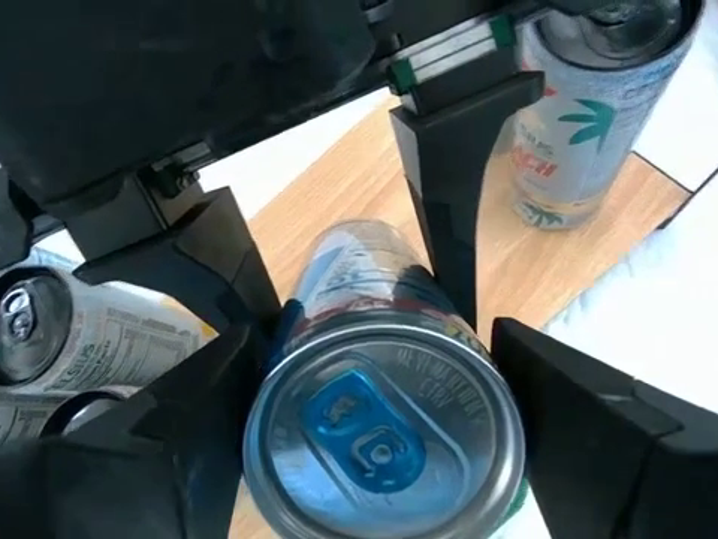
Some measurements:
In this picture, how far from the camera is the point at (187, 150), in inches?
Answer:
4.5 in
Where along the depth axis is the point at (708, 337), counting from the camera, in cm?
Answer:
32.0 cm
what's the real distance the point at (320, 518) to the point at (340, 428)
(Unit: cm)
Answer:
2.0 cm
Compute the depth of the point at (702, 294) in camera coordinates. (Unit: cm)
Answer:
32.8 cm
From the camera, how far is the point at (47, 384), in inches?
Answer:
7.4 in
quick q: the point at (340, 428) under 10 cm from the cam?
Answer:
yes
